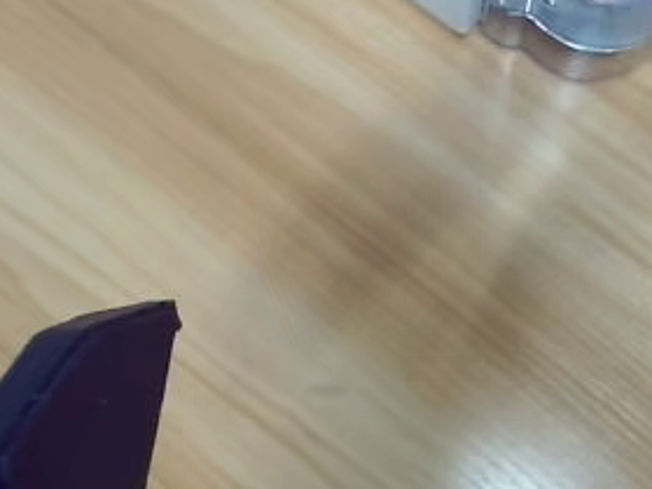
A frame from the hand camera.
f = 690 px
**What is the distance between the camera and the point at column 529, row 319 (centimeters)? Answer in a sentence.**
It's about 27.5 cm away.

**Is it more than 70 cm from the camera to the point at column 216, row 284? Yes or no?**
No.

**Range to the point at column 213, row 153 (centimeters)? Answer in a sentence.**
The camera is 30.9 cm from the point at column 213, row 153.

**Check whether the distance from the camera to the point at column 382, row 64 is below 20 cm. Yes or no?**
No.

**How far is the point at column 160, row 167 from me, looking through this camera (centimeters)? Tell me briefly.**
Somewhere near 31.2 cm.

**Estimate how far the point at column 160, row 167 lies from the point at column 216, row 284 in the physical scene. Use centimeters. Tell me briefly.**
About 5.5 cm apart.

